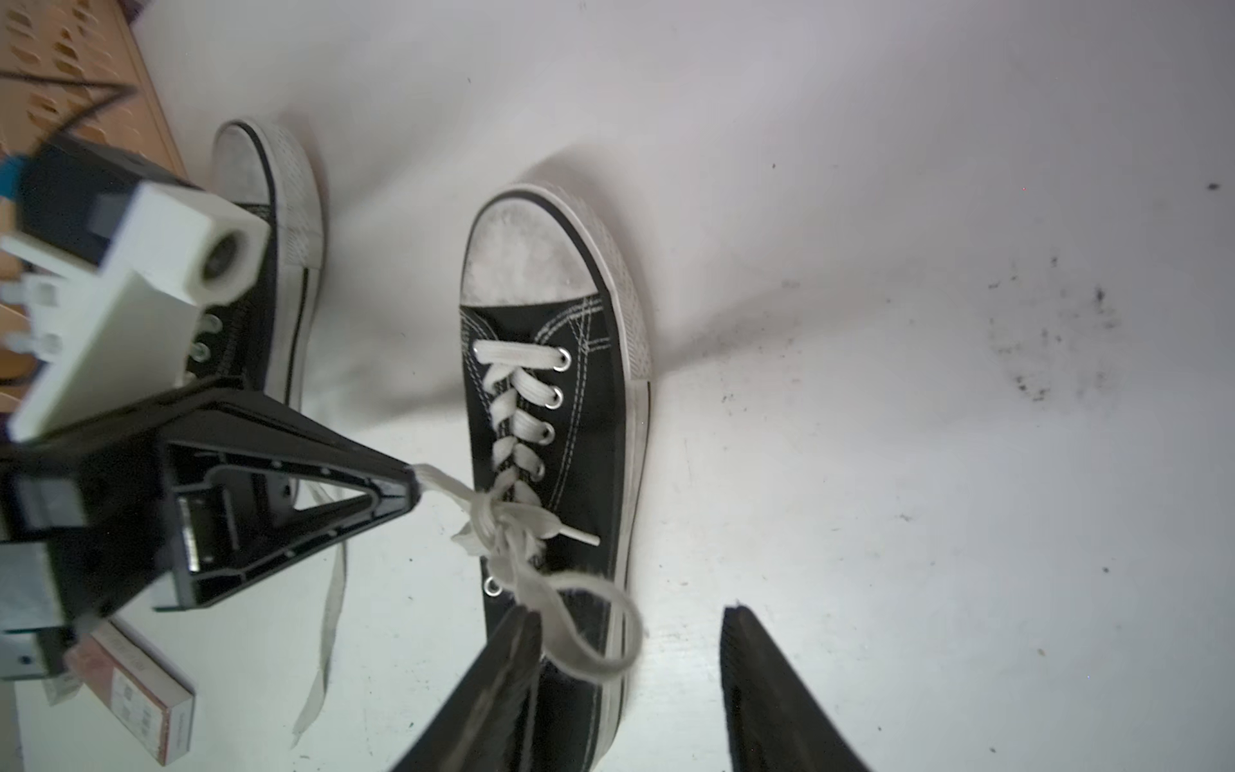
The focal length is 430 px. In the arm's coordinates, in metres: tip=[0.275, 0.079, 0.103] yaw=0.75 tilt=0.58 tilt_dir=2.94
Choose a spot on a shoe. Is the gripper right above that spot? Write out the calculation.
Shoe: pixel (251, 341)
Spot straight below the gripper: (706, 505)
Gap right in the picture: about -0.271 m
Gap up in the picture: about 0.072 m
Picture right, in the arm's axes = (cos(yaw), sin(yaw)) = (cos(0.75), sin(0.75)) = (0.732, 0.682)
Picture up, in the arm's axes = (-sin(yaw), cos(yaw)) = (-0.682, 0.732)
Move = gap right * picture right + gap up * picture up = -0.271 * (0.732, 0.682) + 0.072 * (-0.682, 0.732) = (-0.247, -0.132) m
Goal = tip + move = (0.275, 0.079) + (-0.247, -0.132) = (0.028, -0.053) m
Distance to move = sqrt((-0.247)^2 + (-0.132)^2) = 0.280 m
Lined up (within 0.02 m)? 0.280 >= 0.02, so no
